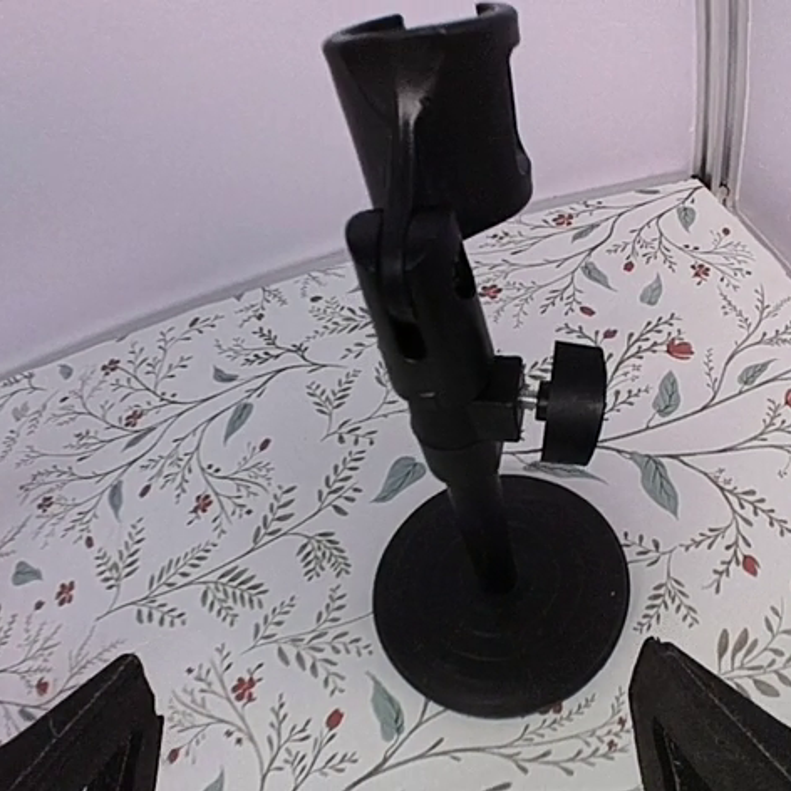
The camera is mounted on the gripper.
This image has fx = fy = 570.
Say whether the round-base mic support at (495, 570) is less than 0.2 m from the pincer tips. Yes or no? Yes.
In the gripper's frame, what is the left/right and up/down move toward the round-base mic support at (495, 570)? Right 0.040 m, then down 0.059 m.
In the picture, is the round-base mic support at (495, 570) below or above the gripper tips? Above.
